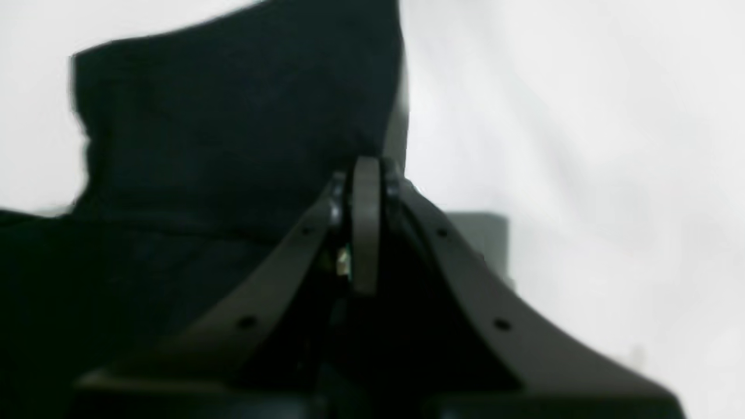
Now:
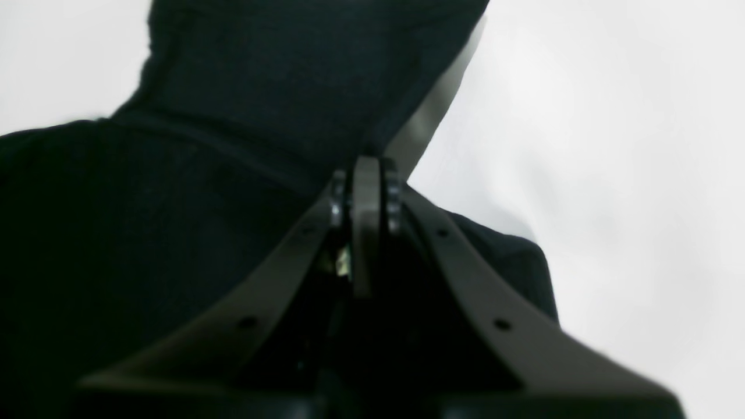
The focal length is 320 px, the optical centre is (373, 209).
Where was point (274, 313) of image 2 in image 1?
on the gripper
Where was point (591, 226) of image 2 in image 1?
[589, 283]
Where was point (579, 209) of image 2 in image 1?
[576, 265]
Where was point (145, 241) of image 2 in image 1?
[120, 332]
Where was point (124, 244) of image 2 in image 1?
[99, 335]
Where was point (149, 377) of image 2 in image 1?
on the gripper
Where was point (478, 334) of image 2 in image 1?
on the gripper
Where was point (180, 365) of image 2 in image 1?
on the gripper
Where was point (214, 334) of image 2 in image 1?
on the gripper
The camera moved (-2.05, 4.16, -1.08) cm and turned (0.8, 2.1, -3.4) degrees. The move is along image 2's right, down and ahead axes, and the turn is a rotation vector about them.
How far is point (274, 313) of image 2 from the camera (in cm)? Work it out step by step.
Match in image 1: it moves with the camera, so can't triangulate
Estimated depth: about 6.0 cm
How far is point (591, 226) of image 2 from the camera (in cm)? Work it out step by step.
Match in image 1: (589, 283)
Lens distortion: small
Corrected for the turn = (589, 283) rotated by (-0.8, -2.1, 3.4) degrees = (568, 298)
Parallax in y = 298 - 226 = 72 px
Pixels from centre = 298 - 209 = 89 px
Depth = (focal length * move down - pixels from centre * move ahead) / parallax = (320 * 4.16 - 89 * (-1.08)) / 72 = (1331.2 - (-96.12)) / 72 = 1427.32 / 72 = 19.8 cm
